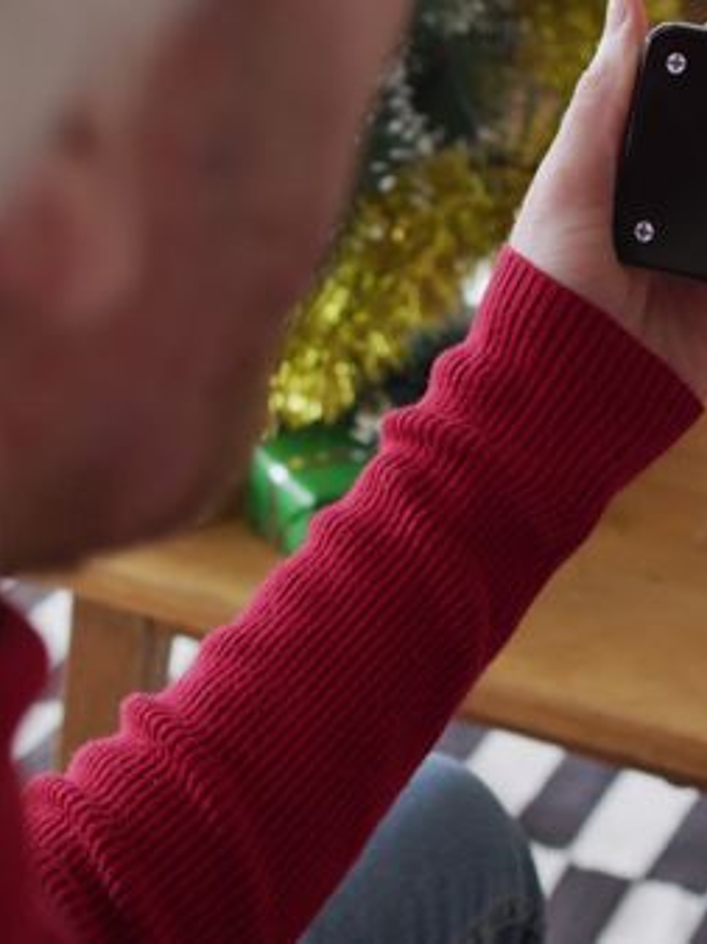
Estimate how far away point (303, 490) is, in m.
0.969
